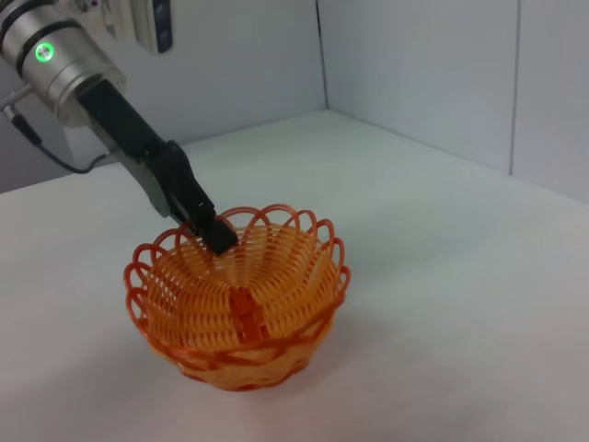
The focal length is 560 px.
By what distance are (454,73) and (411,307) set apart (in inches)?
12.13

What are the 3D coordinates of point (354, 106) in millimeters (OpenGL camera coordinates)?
(79, 167, -803)

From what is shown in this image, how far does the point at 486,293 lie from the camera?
15.66 inches

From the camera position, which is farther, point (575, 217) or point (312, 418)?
point (575, 217)

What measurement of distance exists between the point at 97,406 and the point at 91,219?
0.308m

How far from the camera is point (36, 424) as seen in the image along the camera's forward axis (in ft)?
1.126

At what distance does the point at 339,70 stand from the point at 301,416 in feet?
1.958

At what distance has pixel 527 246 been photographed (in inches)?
17.53

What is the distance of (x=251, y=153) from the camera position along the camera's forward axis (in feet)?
2.448

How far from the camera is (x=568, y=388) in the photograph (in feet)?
1.021

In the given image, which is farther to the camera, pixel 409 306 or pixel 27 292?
pixel 27 292

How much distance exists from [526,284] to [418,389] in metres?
0.131

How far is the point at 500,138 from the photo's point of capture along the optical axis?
56.6cm

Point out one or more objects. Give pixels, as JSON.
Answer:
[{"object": "basket", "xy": [239, 295]}]

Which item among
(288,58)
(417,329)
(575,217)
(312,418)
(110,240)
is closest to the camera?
(312,418)

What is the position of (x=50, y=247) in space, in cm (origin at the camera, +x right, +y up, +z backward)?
(-25.2, -2.5, -56.6)

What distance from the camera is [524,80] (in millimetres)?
515

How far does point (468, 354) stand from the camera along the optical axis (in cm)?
34.5
